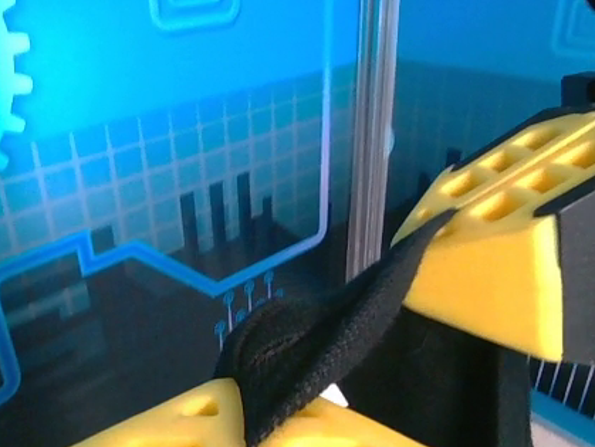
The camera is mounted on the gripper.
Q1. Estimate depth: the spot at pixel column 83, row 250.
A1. 55.5 cm.

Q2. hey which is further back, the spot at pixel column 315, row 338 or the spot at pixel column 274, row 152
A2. The spot at pixel column 274, row 152 sits farther back.

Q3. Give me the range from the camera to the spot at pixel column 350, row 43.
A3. The camera is 74.0 cm from the spot at pixel column 350, row 43.

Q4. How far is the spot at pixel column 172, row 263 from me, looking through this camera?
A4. It's about 64.9 cm away.

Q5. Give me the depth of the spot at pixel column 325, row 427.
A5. About 7.5 cm.

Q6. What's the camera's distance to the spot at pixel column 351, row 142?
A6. About 81.3 cm.

